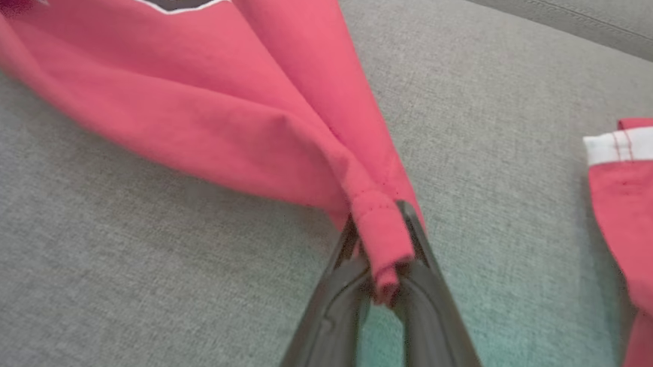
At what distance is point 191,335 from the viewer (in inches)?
4.58

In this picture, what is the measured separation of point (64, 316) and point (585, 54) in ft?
1.053

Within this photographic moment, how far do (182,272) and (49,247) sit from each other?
0.045m

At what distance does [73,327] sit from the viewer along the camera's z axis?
11.8 cm

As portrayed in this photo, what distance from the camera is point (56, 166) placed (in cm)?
15.0

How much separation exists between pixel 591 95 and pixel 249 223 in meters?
0.209

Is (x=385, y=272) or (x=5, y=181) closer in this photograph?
(x=385, y=272)

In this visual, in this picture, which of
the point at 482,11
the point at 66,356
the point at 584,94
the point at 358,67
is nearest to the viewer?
the point at 66,356

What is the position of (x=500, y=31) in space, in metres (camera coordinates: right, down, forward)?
(0.123, -0.108, 0.248)

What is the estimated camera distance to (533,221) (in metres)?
0.142

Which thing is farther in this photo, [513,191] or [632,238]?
[513,191]

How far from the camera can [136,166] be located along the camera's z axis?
150mm

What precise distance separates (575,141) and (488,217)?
78mm

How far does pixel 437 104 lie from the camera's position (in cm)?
18.1

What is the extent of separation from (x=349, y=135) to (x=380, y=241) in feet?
0.206

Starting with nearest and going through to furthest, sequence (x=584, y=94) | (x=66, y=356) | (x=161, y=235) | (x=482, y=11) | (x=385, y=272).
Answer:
1. (x=385, y=272)
2. (x=66, y=356)
3. (x=161, y=235)
4. (x=584, y=94)
5. (x=482, y=11)

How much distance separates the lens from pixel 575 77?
8.51 inches

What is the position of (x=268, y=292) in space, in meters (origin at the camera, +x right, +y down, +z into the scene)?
(-0.018, 0.035, 0.123)

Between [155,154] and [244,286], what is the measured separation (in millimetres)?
57

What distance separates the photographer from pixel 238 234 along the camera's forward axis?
0.134m

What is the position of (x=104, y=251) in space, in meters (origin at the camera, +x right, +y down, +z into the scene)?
(-0.072, 0.022, 0.131)

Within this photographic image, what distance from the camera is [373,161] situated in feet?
0.420

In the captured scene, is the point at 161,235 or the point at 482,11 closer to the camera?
the point at 161,235
